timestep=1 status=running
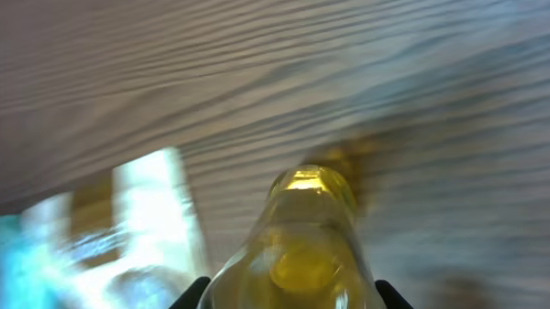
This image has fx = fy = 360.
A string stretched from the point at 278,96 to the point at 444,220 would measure 10.7 cm.
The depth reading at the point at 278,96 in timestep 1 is 19.8 cm.
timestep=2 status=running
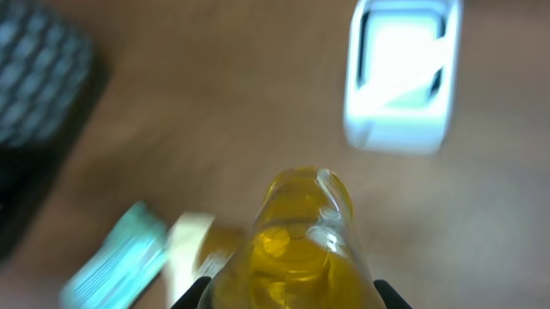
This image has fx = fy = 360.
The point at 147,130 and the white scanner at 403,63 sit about 32.6 cm from each other.
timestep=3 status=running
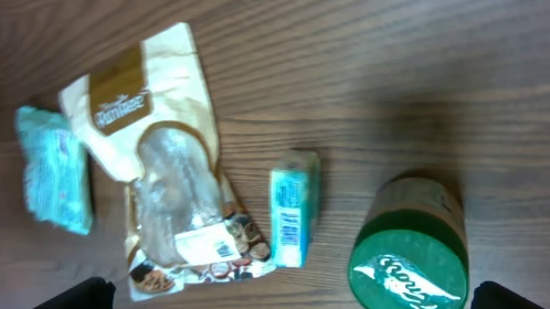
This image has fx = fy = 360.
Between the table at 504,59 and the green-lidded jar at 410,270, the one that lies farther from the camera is the table.
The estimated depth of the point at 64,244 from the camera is 45.9 cm.
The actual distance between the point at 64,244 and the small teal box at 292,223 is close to 35.2 cm.
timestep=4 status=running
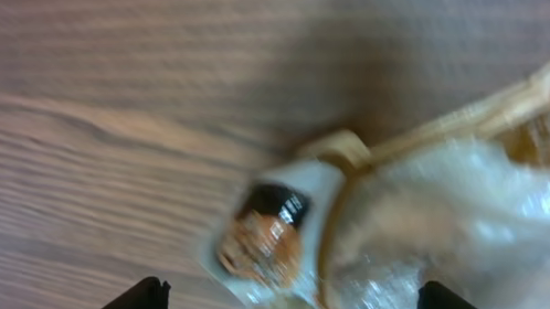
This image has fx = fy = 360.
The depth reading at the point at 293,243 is 10.9 cm.
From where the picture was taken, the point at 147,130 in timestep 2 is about 47.2 cm away.
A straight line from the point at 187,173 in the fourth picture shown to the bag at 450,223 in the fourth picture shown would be 10.5 cm long.
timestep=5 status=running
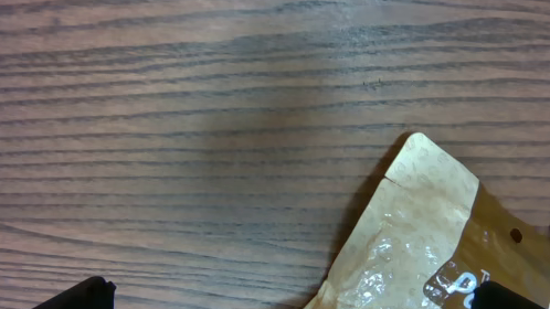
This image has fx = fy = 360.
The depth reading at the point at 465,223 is 15.5 cm.
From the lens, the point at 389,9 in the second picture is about 29.9 cm away.
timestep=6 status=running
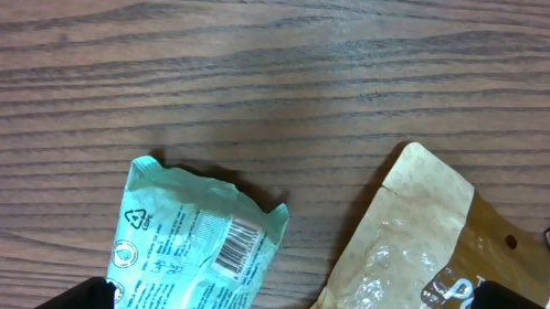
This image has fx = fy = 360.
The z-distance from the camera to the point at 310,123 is 17.8 cm.
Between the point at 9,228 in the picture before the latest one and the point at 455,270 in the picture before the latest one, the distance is 22.3 cm.
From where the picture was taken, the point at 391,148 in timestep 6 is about 17.8 cm away.
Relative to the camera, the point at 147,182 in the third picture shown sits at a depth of 32.8 cm.
